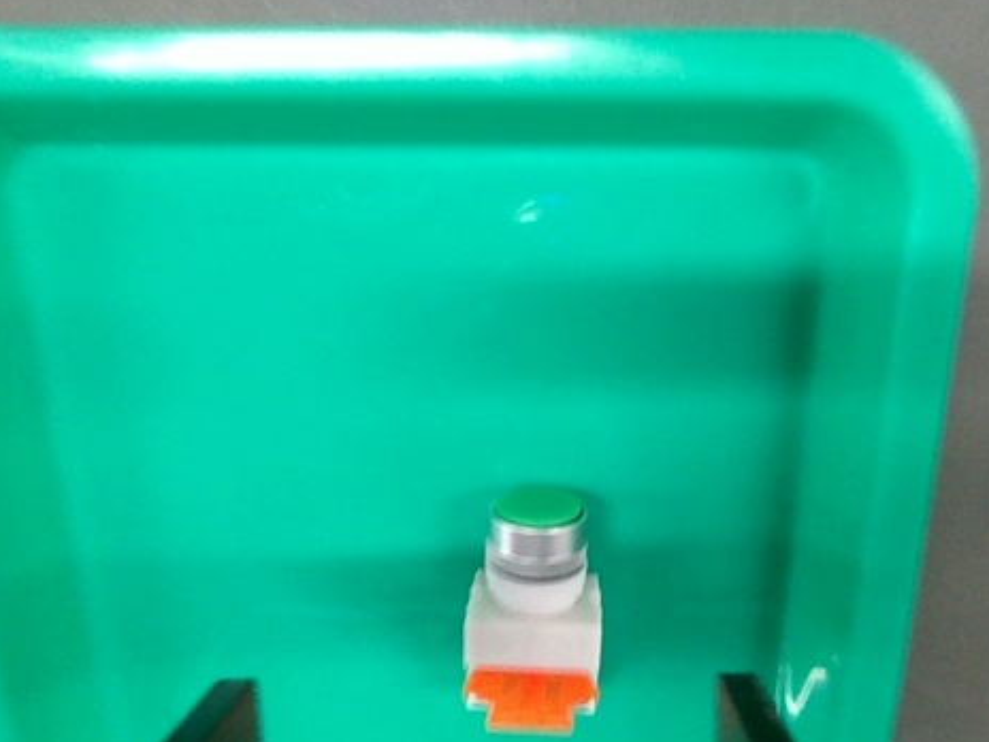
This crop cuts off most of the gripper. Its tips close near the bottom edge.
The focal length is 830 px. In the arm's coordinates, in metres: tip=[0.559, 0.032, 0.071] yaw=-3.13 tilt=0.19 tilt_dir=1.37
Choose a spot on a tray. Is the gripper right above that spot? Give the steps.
Tray: at (388, 414)
Going straight down, the gripper lands at: (513, 599)
Error right in the image ~ -0.035 m
Error up in the image ~ 0.044 m
Image right, in the arm's axes = (cos(yaw), sin(yaw)) = (cos(-3.13), sin(-3.13)) = (-1.000, -0.012)
Image up, in the arm's axes = (-sin(yaw), cos(yaw)) = (0.012, -1.000)
Move = error right * image right + error up * image up = -0.035 * (-1.000, -0.012) + 0.044 * (0.012, -1.000) = (0.036, -0.044) m
Target = tip + move = (0.559, 0.032) + (0.036, -0.044) = (0.595, -0.012) m
Distance to move = sqrt(0.036**2 + (-0.044)**2) = 0.057 m
Lined up (within 0.02 m)? 0.057 >= 0.02, so no
